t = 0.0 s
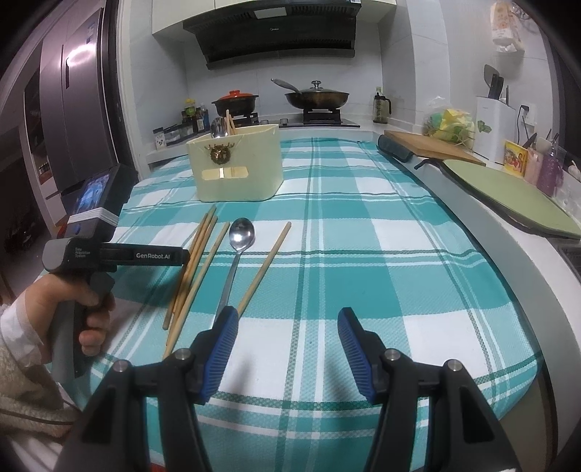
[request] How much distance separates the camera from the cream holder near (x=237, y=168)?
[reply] 14.1 inches
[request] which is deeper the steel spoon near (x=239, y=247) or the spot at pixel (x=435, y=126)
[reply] the spot at pixel (x=435, y=126)
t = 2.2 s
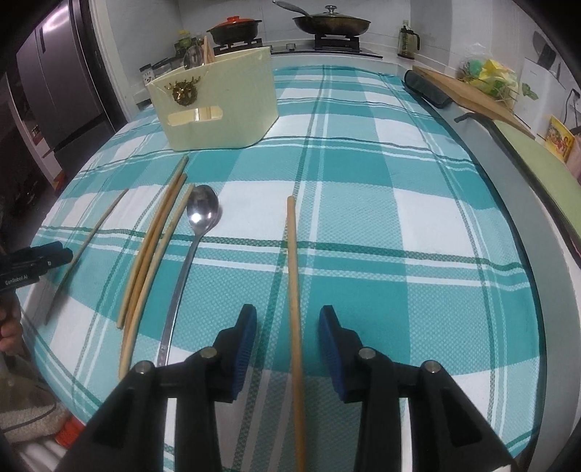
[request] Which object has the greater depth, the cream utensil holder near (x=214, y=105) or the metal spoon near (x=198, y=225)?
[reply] the cream utensil holder
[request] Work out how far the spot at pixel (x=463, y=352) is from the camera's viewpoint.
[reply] 4.3 inches
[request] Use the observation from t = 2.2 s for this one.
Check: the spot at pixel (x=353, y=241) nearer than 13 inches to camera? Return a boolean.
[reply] true
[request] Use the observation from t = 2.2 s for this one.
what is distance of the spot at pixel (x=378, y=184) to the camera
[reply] 8.1 inches
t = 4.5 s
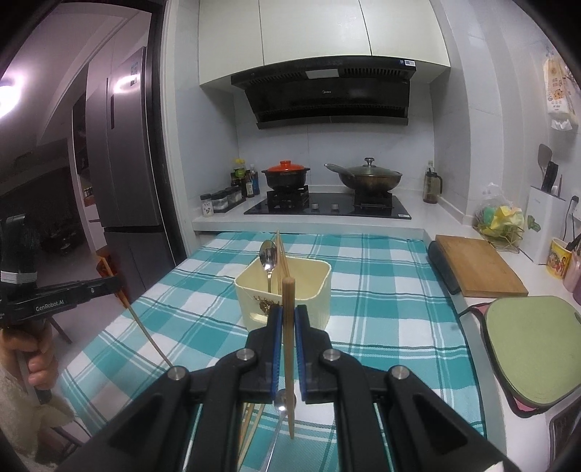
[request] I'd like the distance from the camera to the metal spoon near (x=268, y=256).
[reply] 18.4 inches
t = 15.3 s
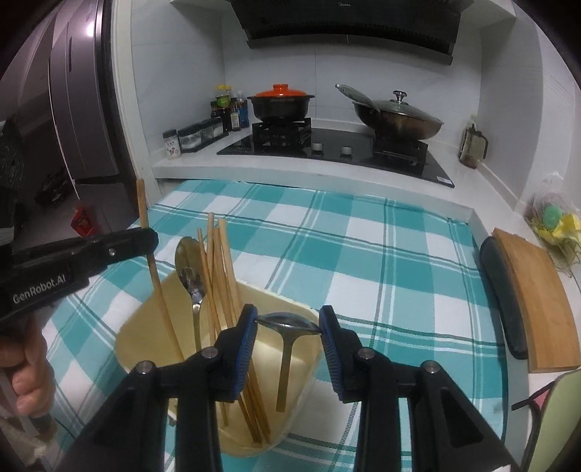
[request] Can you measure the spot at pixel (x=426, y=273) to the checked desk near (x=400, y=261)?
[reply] 2.2 inches
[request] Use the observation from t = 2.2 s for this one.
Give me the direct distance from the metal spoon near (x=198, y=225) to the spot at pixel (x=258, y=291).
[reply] 3.3 inches
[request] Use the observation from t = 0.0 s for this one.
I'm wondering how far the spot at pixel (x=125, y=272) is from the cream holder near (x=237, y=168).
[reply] 9.7 inches
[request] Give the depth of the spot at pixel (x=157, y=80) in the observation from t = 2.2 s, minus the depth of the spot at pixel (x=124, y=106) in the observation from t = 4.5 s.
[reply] -21.9 inches
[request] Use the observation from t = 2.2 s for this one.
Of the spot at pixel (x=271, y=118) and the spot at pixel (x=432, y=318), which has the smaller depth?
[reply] the spot at pixel (x=432, y=318)
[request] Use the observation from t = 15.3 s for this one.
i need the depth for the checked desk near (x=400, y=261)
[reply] 14.4 inches
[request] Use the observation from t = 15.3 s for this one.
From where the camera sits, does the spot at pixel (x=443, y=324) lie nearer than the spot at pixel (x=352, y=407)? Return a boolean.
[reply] false
